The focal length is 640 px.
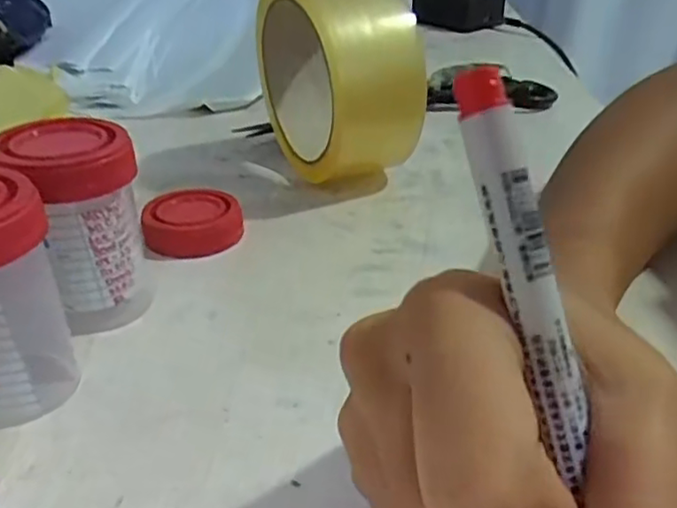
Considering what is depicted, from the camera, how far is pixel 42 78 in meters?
0.395

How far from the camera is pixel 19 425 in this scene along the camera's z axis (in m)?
0.203

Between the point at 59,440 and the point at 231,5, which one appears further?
the point at 231,5

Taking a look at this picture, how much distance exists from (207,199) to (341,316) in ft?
0.313

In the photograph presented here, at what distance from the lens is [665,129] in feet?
0.927

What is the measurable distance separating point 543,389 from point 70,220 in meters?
0.166

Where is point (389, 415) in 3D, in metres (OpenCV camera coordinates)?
(0.011, 0.033, 0.130)

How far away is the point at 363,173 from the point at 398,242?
0.195ft

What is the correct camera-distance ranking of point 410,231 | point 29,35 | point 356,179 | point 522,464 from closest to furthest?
point 522,464
point 410,231
point 356,179
point 29,35

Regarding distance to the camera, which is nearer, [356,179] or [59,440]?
[59,440]

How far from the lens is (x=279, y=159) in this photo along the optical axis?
37.2 centimetres

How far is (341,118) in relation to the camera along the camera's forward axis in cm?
30.9

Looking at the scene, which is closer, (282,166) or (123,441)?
(123,441)

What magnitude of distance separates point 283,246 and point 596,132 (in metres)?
0.157

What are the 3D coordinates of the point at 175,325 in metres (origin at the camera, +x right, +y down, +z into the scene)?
(-0.060, 0.027, 0.245)

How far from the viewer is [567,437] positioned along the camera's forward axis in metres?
0.117

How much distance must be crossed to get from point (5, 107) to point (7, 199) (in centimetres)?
19.8

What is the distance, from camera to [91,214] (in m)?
0.221

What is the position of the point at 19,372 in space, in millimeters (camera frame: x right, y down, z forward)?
(-93, 35, 196)

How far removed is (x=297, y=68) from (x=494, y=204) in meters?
0.271

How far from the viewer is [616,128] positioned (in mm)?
292

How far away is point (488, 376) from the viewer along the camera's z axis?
0.106m

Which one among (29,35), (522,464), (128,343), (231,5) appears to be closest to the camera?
(522,464)
